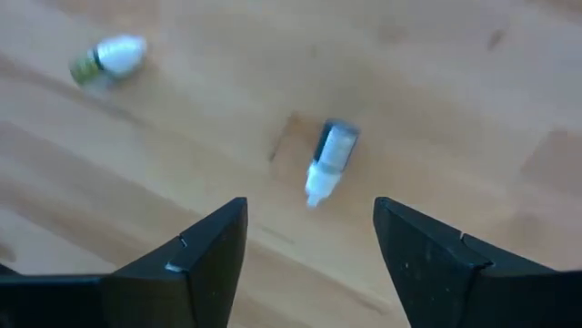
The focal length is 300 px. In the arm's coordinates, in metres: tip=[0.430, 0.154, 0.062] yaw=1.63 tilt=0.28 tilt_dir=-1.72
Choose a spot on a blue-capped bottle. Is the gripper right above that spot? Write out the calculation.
Blue-capped bottle: pixel (328, 159)
Where the gripper would land: (335, 171)
Gap right in the picture ≈ -0.004 m
Gap up in the picture ≈ 0.006 m
Picture right, in the arm's axes = (cos(yaw), sin(yaw)) = (cos(1.63), sin(1.63)) = (-0.059, 0.998)
Picture up, in the arm's axes = (-sin(yaw), cos(yaw)) = (-0.998, -0.059)
Move = gap right · picture right + gap up · picture up = -0.004 · (-0.059, 0.998) + 0.006 · (-0.998, -0.059) = (-0.006, -0.004) m
New position = tip + move = (0.430, 0.154) + (-0.006, -0.004) = (0.424, 0.150) m
Distance to move = √((-0.006)² + (-0.004)²) = 0.007 m
Lined up (within 0.02 m)? 0.007 < 0.02, so yes
